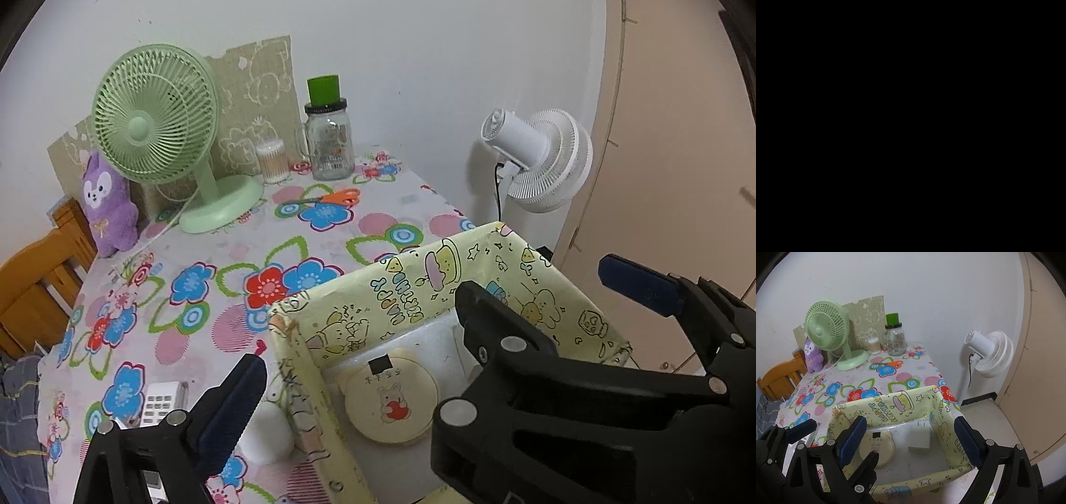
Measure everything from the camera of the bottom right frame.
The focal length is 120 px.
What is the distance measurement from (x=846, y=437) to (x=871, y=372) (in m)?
0.384

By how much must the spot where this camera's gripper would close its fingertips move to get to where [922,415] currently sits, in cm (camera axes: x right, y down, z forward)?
(2.6, 2.8, 11.4)

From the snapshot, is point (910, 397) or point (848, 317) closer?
point (910, 397)

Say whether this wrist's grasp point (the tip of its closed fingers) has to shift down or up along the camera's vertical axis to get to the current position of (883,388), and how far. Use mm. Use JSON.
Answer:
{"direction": "up", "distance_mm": 26}

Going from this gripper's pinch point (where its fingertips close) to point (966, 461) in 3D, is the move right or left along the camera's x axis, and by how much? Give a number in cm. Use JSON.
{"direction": "right", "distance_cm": 7.1}

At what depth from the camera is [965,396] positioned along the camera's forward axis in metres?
1.070

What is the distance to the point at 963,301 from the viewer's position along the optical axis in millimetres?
497

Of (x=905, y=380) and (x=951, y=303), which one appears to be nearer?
(x=905, y=380)

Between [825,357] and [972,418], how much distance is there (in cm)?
131.5

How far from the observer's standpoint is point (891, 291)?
43.9 centimetres

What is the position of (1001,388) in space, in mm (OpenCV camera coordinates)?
(955, 43, 987)

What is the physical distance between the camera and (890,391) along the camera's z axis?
1.149ft

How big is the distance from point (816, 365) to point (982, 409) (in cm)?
144.4

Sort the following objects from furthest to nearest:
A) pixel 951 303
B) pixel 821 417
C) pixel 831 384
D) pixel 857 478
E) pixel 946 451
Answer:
pixel 951 303 > pixel 831 384 > pixel 821 417 > pixel 946 451 > pixel 857 478

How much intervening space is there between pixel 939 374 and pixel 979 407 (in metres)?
1.000

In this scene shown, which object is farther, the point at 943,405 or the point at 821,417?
the point at 821,417

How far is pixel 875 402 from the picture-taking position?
198mm

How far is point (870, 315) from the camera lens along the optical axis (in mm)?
501

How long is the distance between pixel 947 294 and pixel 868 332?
1.523 feet

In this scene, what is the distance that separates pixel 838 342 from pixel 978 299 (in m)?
0.769

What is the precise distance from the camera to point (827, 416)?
0.934 ft

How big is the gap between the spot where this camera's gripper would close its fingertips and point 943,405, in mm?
70

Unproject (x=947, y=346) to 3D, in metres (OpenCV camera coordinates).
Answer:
(0.230, -0.230, 0.679)

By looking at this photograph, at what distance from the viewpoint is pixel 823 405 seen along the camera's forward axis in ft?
1.051

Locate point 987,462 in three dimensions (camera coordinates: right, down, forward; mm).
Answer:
(45, 44, 47)

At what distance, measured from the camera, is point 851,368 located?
47.3 cm

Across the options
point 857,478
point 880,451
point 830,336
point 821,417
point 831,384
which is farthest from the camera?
point 831,384
